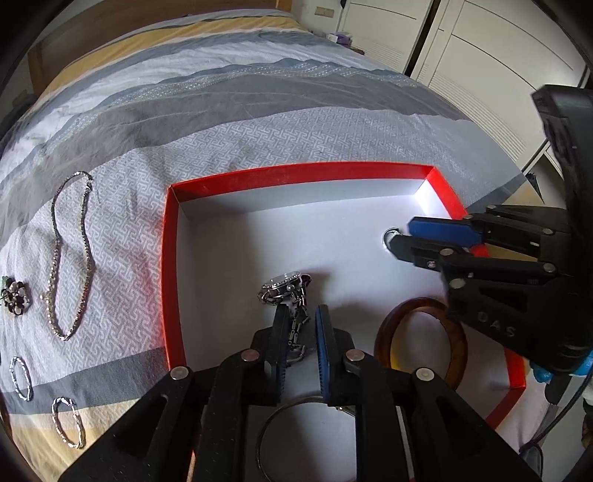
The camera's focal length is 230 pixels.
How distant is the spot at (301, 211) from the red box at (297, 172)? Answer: 3.2 cm
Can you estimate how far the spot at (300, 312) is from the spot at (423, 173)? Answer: 15.1 cm
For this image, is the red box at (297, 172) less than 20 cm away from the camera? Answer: Yes
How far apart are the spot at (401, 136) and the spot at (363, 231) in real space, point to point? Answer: 17.1 cm
